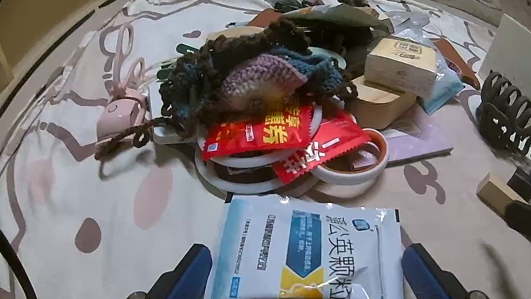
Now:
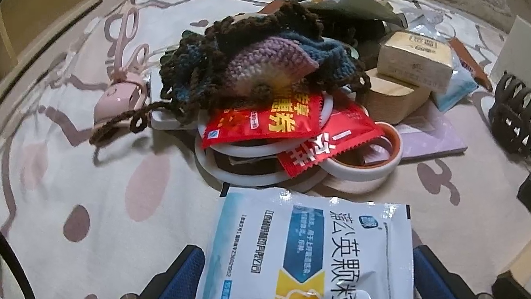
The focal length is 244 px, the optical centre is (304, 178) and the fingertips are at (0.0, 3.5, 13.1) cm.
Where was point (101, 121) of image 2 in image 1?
[105, 137]
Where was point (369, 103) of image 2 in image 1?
[357, 111]
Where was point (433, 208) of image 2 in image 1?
[419, 207]
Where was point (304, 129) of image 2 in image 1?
[296, 140]
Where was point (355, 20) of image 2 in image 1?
[343, 26]
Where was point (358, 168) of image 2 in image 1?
[347, 174]
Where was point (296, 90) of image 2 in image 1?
[287, 102]
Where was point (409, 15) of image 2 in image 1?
[396, 19]
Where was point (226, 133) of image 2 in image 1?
[224, 146]
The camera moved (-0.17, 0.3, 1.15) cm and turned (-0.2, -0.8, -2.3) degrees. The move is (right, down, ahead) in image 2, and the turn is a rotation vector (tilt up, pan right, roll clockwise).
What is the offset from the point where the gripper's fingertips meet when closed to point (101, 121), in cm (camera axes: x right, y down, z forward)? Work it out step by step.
Match in image 1: (105, 137)
Lens distortion: too large to triangulate
Estimated depth: about 12.3 cm
Right of the camera: about -14.2 cm
Down from the camera: about -4.0 cm
Offset = (right, down, depth) - fingertips = (-14.2, -4.0, 12.3) - (0.0, 3.5, 13.1) = (-14.2, -7.5, -0.8) cm
Is that point where the fingertips would close? no
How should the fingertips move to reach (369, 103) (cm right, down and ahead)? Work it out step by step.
Match in image 1: (357, 111)
Lens distortion: small
Without the rotation = (357, 111) rotated by (0.2, 0.8, 2.3) degrees = (363, 112)
Parallax in y = 112 - 103 = 9 px, too small to triangulate
Estimated depth: about 14.9 cm
Right of the camera: about 4.2 cm
Down from the camera: about -4.8 cm
Offset = (right, down, depth) - fingertips = (4.2, -4.8, 14.9) - (0.0, 3.5, 13.1) = (4.2, -8.3, 1.8) cm
Is that point where the fingertips would close? no
